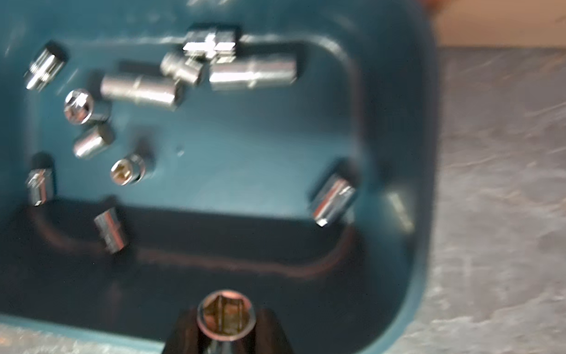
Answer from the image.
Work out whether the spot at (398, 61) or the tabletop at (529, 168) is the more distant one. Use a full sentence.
As for the spot at (398, 61) and the tabletop at (529, 168), the farther away is the tabletop at (529, 168).
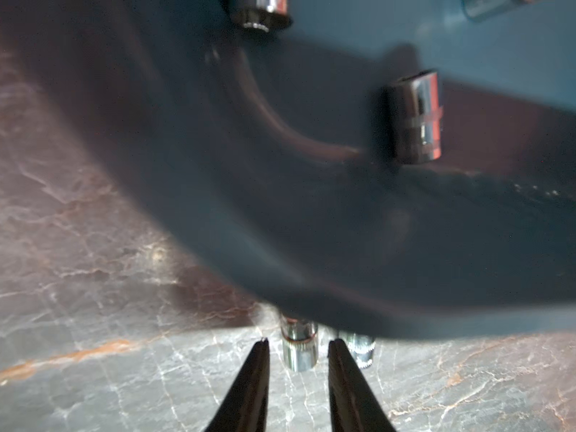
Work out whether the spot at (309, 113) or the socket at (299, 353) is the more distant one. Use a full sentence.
As for the spot at (309, 113) and the socket at (299, 353), the farther away is the socket at (299, 353).
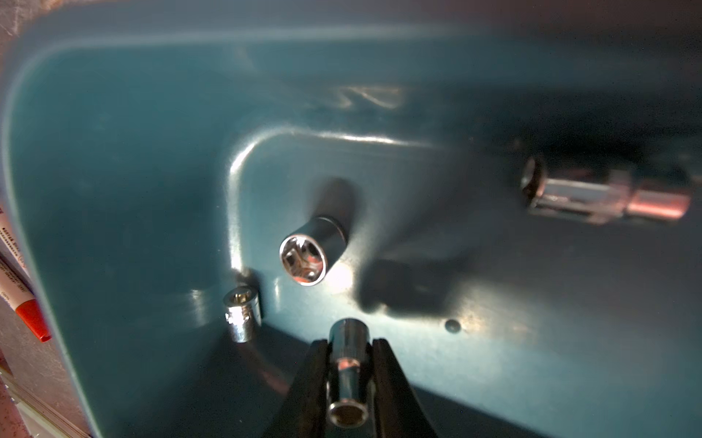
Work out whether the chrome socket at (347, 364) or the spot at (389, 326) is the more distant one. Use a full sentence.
As for the chrome socket at (347, 364) and the spot at (389, 326), the farther away is the spot at (389, 326).
